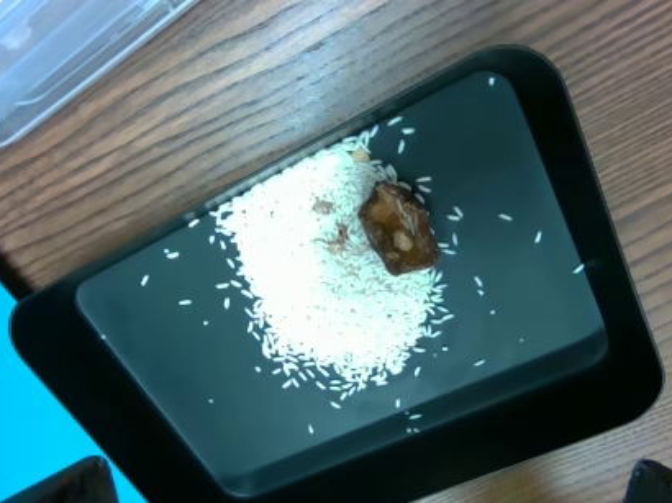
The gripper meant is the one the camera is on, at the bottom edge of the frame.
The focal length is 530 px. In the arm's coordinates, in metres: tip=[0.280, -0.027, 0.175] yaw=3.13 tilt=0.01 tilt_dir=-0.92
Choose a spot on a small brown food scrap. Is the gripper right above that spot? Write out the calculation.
Small brown food scrap: at (395, 218)
Spot straight below the gripper: (372, 226)
Offset right in the picture ~ 0.010 m
Offset up in the picture ~ 0.004 m
Picture right, in the arm's axes = (cos(yaw), sin(yaw)) = (cos(3.13), sin(3.13)) = (-1.000, 0.012)
Picture up, in the arm's axes = (-sin(yaw), cos(yaw)) = (-0.012, -1.000)
Move = offset right * picture right + offset up * picture up = 0.010 * (-1.000, 0.012) + 0.004 * (-0.012, -1.000) = (-0.010, -0.004) m
New position = tip + move = (0.280, -0.027) + (-0.010, -0.004) = (0.270, -0.031) m
Length of the move = sqrt((-0.010)**2 + (-0.004)**2) = 0.011 m
Lined up (within 0.02 m)? 0.011 < 0.02, so yes
